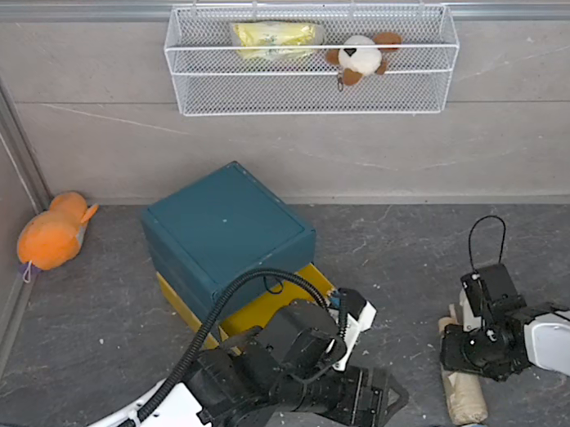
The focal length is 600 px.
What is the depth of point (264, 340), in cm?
58.0
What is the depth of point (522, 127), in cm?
113.5
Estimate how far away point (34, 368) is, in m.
0.994
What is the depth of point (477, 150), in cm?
117.7
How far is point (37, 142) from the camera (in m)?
1.161
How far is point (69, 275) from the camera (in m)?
1.118
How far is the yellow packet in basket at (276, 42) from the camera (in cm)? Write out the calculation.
Actual span: about 12.7 cm
Endpoints: (232, 42), (320, 42)
Apparent span = 320 - 232 = 88 px
Depth = focal length * actual span / apparent span = 600 * 12.7 / 88 = 86.6 cm
